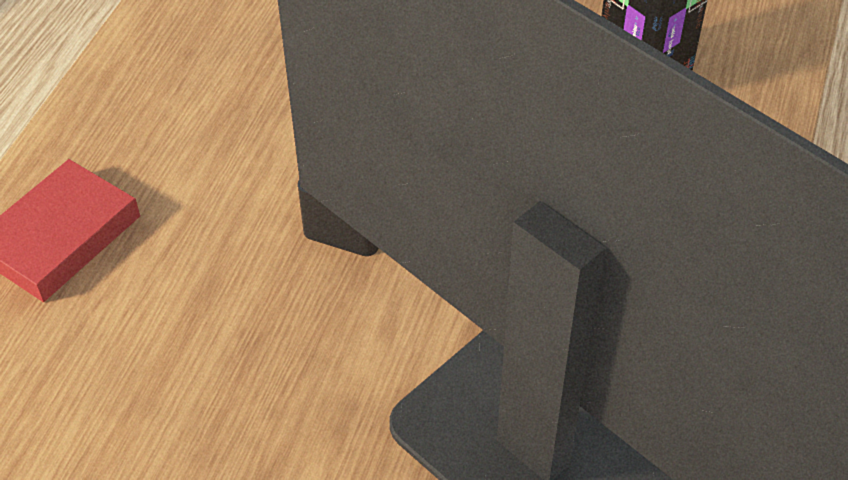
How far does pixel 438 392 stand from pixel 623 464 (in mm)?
160

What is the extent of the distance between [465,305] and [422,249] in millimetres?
54

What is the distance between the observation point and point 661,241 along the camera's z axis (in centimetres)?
74.7

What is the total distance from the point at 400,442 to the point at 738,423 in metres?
0.31

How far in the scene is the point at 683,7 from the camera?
118.8 centimetres

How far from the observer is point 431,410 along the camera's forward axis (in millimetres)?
1031

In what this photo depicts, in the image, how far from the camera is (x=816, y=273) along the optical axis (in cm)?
66.5

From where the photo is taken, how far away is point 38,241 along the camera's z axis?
1124mm

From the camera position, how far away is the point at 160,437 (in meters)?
1.03

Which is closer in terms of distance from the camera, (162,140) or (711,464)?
(711,464)

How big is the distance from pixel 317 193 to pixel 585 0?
461 mm

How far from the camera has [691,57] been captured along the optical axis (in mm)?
1262

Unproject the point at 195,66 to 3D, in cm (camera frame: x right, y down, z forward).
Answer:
(-23.5, -17.8, 130.5)

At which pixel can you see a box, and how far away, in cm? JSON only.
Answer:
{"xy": [61, 228], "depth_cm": 113.4}

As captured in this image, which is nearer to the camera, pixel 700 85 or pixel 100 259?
pixel 700 85

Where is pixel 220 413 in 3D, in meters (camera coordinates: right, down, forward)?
(-0.167, 0.142, 1.042)

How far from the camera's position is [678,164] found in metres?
0.70
